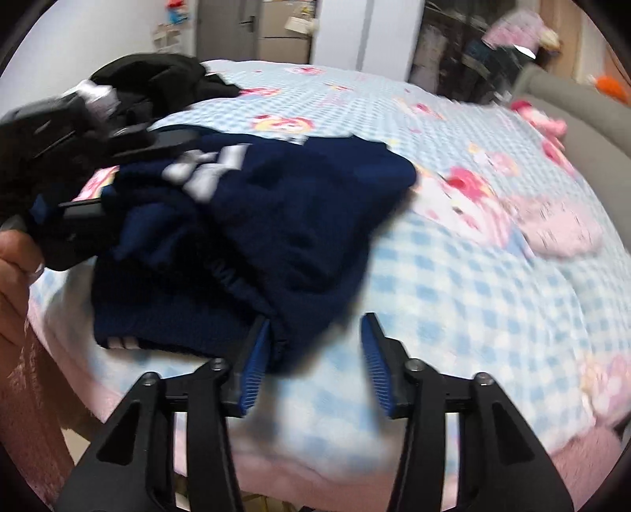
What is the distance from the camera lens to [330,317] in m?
0.135

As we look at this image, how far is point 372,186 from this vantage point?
0.622 ft

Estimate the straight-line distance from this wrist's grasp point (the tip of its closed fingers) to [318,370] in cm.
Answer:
2.9

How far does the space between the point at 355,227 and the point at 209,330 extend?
0.373ft

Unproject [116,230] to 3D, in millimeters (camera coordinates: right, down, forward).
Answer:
(-106, -14, 98)

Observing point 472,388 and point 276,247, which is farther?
point 276,247

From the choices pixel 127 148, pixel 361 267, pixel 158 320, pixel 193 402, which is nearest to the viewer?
pixel 193 402

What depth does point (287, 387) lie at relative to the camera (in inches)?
4.84

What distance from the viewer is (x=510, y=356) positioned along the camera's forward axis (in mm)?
131

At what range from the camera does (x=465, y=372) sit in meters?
0.124

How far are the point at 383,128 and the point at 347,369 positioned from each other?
476 mm

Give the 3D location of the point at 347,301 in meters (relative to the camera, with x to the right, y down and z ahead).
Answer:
(0.020, 0.027, 0.146)

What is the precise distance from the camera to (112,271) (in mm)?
104

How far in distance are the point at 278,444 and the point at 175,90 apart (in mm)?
668

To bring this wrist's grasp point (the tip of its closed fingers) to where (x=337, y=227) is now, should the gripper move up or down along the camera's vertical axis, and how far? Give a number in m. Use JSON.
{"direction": "up", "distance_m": 0.056}

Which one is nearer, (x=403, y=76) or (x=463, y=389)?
(x=463, y=389)

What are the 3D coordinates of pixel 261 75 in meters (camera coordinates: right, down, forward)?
(-0.231, -0.792, 0.821)

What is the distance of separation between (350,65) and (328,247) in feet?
6.943

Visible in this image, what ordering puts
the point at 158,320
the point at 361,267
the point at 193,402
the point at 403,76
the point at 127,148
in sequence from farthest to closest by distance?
the point at 403,76, the point at 361,267, the point at 158,320, the point at 127,148, the point at 193,402

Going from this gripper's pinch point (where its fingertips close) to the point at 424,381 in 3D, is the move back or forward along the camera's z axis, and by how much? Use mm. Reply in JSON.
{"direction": "back", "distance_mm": 62}

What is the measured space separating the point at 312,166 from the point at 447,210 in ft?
0.601

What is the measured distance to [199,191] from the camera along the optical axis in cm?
10.7

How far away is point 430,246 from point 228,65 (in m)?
1.508

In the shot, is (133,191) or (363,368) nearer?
(133,191)

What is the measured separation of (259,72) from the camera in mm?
865

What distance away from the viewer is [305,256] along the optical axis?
13.4 cm

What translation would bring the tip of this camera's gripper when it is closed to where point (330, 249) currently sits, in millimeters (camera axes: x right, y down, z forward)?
(8, -41, 18)
